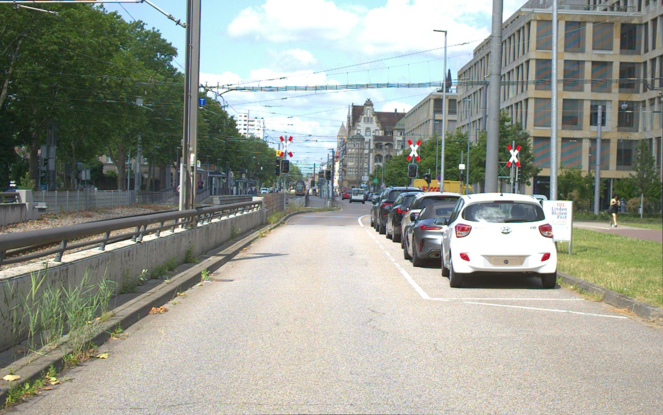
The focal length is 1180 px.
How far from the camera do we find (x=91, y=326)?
10.5 metres

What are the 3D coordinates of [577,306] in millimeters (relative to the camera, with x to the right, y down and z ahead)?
(3360, 1393, 16014)

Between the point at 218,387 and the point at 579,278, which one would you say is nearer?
the point at 218,387

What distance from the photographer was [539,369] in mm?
10335

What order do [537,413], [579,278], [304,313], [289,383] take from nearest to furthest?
[537,413]
[289,383]
[304,313]
[579,278]

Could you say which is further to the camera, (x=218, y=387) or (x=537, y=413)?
(x=218, y=387)

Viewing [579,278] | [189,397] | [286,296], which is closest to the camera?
[189,397]

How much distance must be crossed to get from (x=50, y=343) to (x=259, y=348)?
2.13 metres

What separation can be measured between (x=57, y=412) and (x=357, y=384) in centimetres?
253

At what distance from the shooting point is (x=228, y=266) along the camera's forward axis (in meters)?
23.4

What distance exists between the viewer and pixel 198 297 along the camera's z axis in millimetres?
16978

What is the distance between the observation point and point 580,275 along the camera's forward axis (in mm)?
19820

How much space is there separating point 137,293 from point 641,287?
7.25m

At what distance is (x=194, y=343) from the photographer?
11949 millimetres

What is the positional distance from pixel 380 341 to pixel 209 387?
11.0 feet

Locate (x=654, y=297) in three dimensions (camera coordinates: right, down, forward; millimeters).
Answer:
(4330, 1247, 15765)

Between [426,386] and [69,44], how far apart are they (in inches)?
2613

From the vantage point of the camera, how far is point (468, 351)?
1167 cm

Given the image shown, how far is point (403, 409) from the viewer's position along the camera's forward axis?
8321 mm

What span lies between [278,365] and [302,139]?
58668mm

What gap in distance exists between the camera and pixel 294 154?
68786 mm

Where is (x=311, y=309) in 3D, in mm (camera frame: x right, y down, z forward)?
(-229, 1371, 15469)

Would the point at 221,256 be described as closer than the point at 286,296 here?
No
